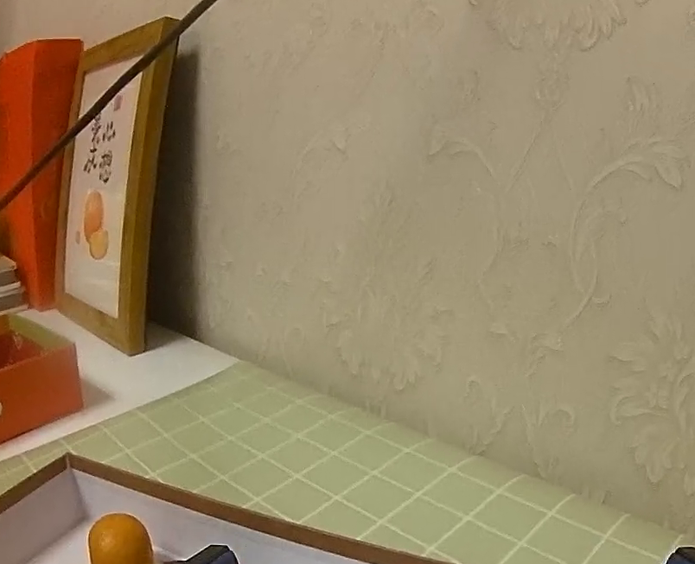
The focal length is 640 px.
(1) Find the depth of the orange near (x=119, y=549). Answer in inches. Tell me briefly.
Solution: The camera is separated from the orange near (x=119, y=549) by 11 inches.
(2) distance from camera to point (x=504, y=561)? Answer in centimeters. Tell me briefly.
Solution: The camera sees point (x=504, y=561) at a depth of 32 centimeters.
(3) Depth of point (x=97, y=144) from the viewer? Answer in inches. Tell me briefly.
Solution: The range from the camera to point (x=97, y=144) is 28 inches.
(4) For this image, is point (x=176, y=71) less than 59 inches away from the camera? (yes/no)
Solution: Yes.
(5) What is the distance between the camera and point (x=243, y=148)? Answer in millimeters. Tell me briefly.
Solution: The camera sees point (x=243, y=148) at a depth of 604 millimeters.
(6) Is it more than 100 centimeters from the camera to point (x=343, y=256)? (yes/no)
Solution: No.
